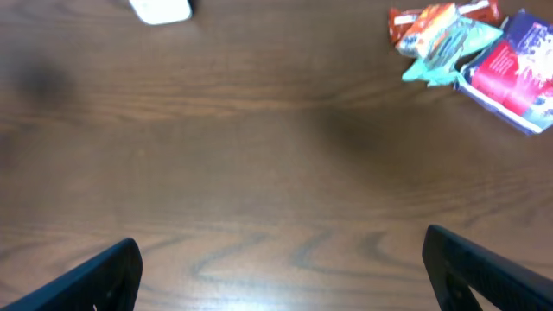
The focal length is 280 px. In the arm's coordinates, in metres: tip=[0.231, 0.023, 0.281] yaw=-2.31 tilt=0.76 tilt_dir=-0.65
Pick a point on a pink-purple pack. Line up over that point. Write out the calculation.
Pink-purple pack: at (505, 80)
Going straight down, the gripper lands at: (292, 251)
Gap right in the picture ~ 0.275 m
Gap up in the picture ~ 0.206 m
Picture right, in the arm's axes = (cos(yaw), sin(yaw)) = (cos(-2.31), sin(-2.31)) = (-0.674, -0.739)
Picture up, in the arm's axes = (-sin(yaw), cos(yaw)) = (0.739, -0.674)
Move = gap right * picture right + gap up * picture up = 0.275 * (-0.674, -0.739) + 0.206 * (0.739, -0.674) = (-0.033, -0.342) m
Goal = tip + move = (0.231, 0.023) + (-0.033, -0.342) = (0.198, -0.319) m
Distance to move = sqrt((-0.033)**2 + (-0.342)**2) = 0.344 m
Lined up already (within 0.02 m)? 0.344 >= 0.02, so no
